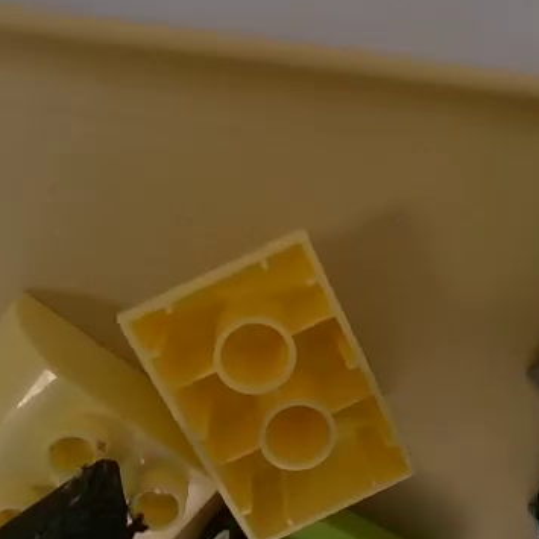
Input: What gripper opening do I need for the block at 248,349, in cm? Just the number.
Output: 3.3
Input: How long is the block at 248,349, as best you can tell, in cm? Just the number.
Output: 4.8
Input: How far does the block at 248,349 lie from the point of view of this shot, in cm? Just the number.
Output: 10.2
